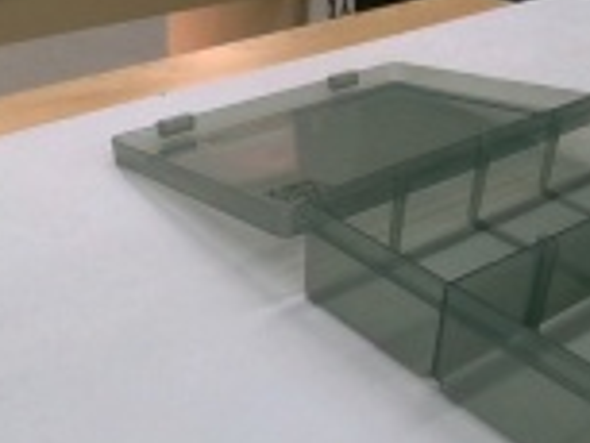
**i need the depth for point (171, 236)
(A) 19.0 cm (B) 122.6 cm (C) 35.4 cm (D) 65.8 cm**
C

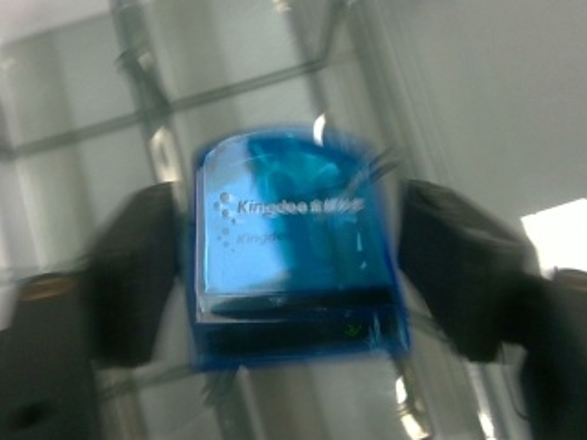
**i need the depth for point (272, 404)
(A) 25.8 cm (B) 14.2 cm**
B

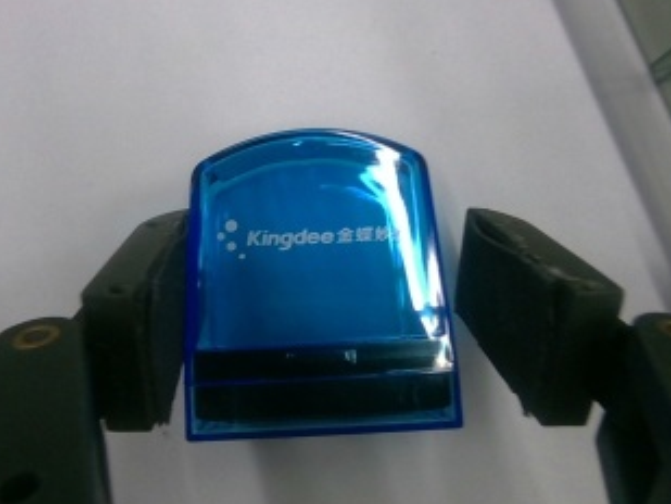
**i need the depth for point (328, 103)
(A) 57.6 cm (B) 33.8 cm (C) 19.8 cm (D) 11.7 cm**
D

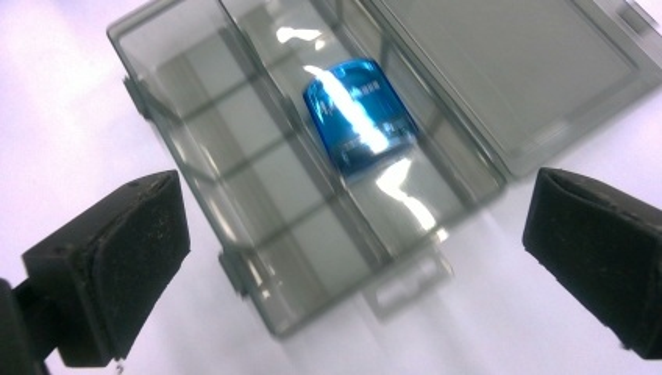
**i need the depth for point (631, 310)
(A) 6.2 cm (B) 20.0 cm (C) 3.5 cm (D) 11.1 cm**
A

